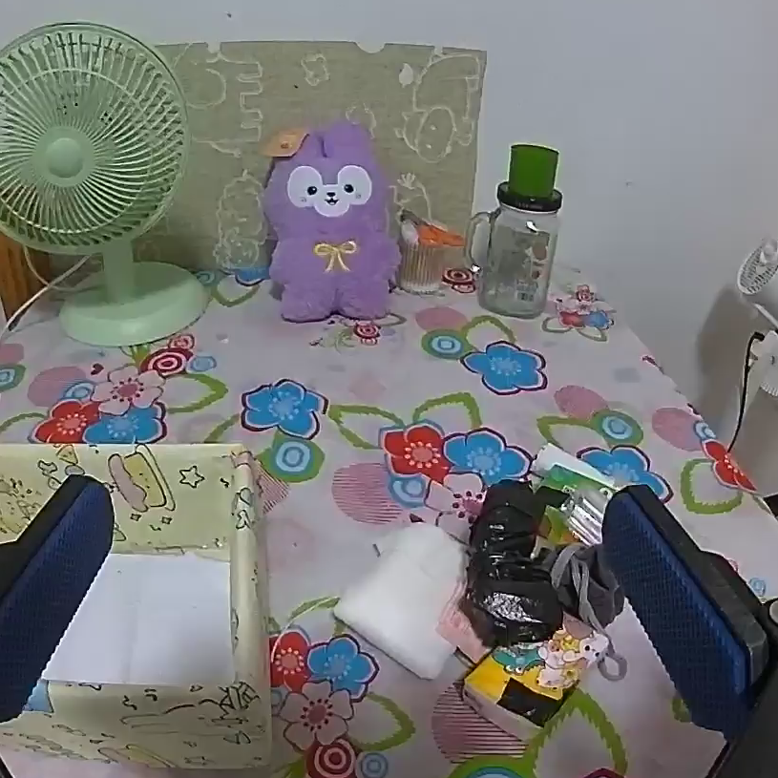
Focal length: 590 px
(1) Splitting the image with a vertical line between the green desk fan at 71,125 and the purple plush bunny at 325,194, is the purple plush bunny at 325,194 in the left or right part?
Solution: right
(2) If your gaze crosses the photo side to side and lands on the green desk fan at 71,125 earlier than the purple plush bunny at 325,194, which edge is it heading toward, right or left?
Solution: right
